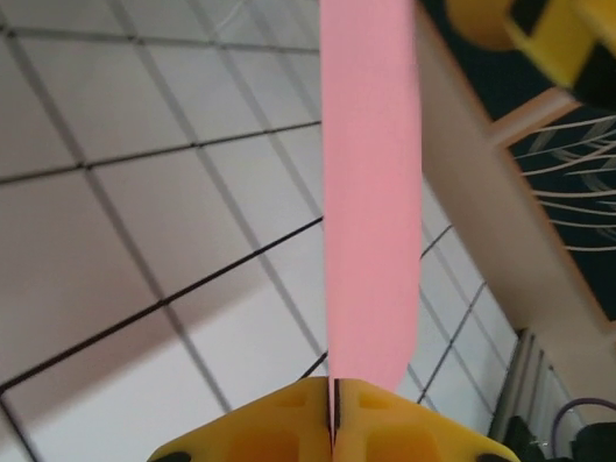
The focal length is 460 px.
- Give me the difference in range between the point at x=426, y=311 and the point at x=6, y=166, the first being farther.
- Roughly 26.3 centimeters
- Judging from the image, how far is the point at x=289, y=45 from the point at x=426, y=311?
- Roughly 35.9 centimeters
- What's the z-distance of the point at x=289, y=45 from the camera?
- Roughly 56.6 centimeters
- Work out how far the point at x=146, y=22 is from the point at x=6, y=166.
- Roughly 19.9 centimeters
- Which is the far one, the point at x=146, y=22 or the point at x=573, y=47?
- The point at x=146, y=22
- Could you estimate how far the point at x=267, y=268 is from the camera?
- Roughly 37.3 centimeters
